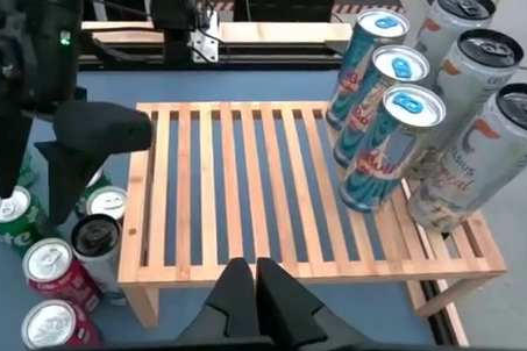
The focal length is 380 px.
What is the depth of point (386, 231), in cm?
40.0
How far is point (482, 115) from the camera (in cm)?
29.8
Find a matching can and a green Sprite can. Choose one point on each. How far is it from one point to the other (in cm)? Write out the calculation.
Matching can: pixel (521, 122), depth ≈ 28.0 cm
Green Sprite can: pixel (18, 216), depth ≈ 45.2 cm
Difference across the image ≈ 48.0 cm
Depth difference = 45.2 - 28.0 = 17.2 cm
Distance = √(difference across the image² + depth difference²) = √(48.0² + 17.2²) = 51.0 cm
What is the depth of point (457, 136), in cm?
33.4
